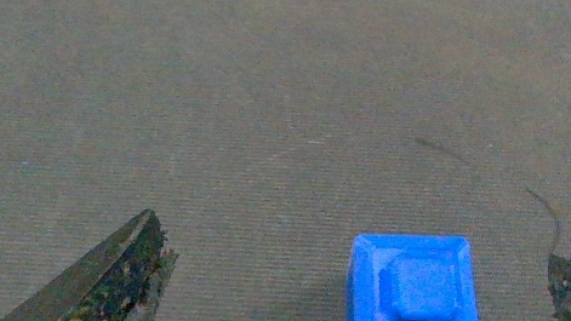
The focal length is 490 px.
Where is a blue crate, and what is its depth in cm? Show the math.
Pixel: (412, 319)
Endpoints: (348, 302), (474, 302)
Size in the image = 474 − 348 = 126 px
Actual size ≈ 4.8 cm
Distance = focal length × actual size / size in the image = 490 × 4.8 / 126 = 18.7 cm
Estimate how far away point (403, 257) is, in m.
0.179
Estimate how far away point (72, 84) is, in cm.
31.8
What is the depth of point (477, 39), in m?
0.353
